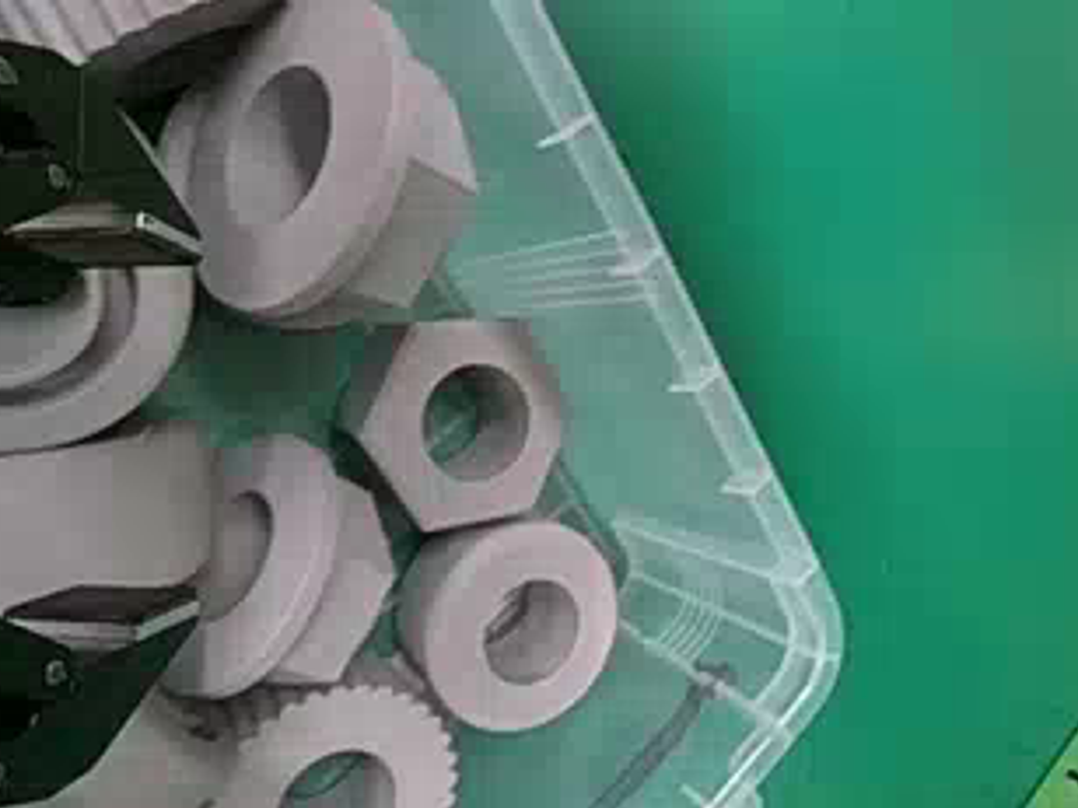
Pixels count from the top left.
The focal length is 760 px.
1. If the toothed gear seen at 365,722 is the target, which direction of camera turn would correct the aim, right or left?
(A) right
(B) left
(B) left
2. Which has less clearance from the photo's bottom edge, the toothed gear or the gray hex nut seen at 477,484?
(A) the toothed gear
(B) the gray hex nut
(A) the toothed gear
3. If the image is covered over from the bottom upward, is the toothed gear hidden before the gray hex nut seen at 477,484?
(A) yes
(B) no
(A) yes
